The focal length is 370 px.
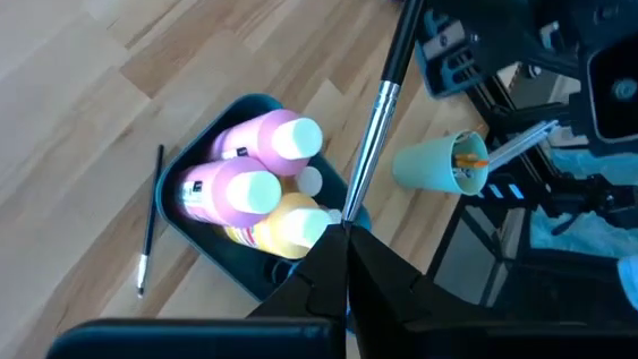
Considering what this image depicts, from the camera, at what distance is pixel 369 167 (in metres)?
0.10

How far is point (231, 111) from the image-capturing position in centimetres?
31.4

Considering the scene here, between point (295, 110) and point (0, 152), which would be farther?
point (295, 110)

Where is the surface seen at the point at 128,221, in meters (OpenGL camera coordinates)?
(-0.176, -0.039, -0.332)

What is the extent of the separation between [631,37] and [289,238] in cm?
20.7

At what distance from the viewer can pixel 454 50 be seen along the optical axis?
0.20m

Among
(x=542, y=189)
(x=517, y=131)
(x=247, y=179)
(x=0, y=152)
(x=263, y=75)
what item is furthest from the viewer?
(x=542, y=189)

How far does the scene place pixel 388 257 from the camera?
0.08 m

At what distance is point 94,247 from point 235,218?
0.532 ft

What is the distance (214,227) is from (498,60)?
0.914ft

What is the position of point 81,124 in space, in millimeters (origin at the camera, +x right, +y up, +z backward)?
(-207, 48, -311)

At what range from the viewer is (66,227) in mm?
303

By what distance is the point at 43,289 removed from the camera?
29.3 cm

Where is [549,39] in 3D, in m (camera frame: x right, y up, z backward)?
(0.099, 0.061, -0.161)

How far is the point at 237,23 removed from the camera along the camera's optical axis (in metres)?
0.40

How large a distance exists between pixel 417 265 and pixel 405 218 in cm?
7.9

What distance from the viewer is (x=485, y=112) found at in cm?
66.6

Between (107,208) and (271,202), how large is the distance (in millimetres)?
183

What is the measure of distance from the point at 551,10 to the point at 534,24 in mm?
15

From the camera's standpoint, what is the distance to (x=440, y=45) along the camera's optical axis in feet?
0.66

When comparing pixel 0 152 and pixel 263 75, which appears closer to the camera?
pixel 0 152

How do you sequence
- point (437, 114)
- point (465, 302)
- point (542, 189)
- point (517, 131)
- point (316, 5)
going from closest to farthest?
point (465, 302) < point (316, 5) < point (437, 114) < point (517, 131) < point (542, 189)

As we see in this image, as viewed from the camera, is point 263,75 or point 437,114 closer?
point 263,75
